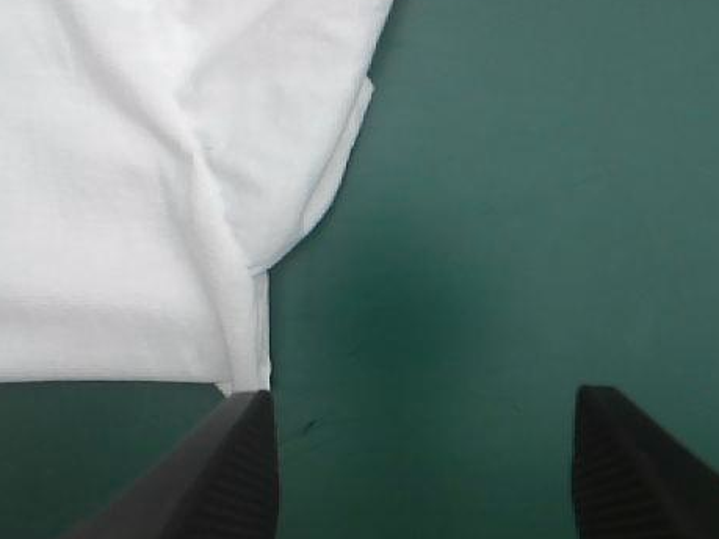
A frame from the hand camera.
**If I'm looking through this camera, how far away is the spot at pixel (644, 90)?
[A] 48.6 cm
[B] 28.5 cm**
B

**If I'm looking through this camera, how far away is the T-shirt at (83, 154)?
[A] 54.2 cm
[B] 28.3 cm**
B

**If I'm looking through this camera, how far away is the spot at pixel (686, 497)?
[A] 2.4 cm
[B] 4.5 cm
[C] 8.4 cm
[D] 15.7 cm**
C

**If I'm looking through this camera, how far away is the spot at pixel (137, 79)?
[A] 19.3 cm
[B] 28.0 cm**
B

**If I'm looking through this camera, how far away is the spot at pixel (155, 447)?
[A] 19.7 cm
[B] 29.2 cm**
B

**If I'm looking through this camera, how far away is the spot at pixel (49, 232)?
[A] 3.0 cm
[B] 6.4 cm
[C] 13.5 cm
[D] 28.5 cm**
D

